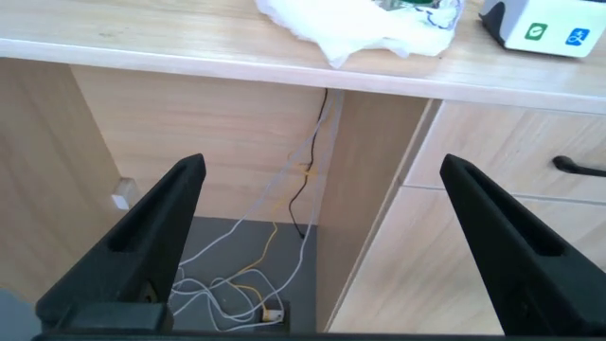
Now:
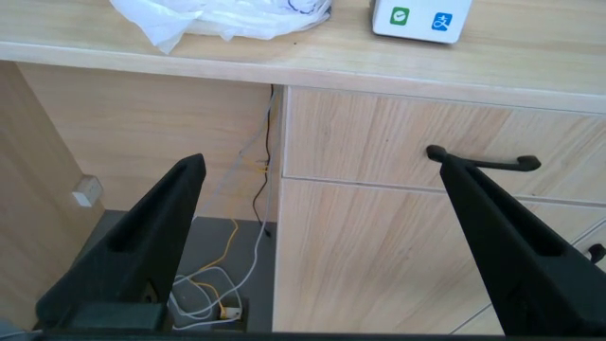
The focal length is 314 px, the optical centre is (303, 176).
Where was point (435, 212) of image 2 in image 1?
hidden
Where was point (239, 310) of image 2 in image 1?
[281, 312]
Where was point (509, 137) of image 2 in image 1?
out of view
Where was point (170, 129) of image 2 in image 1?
[216, 132]
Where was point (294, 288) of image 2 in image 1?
[369, 290]
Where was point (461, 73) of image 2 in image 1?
[603, 87]
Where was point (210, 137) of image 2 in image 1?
[255, 141]
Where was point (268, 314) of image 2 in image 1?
[310, 316]
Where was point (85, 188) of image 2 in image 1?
[124, 191]
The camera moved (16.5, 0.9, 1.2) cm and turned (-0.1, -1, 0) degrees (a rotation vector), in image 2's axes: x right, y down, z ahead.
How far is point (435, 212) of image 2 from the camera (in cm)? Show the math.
In image 1: hidden, so can't triangulate
Estimated depth: about 43.0 cm
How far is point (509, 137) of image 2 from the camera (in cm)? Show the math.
In image 1: out of view, so can't triangulate
Estimated depth: about 33.2 cm
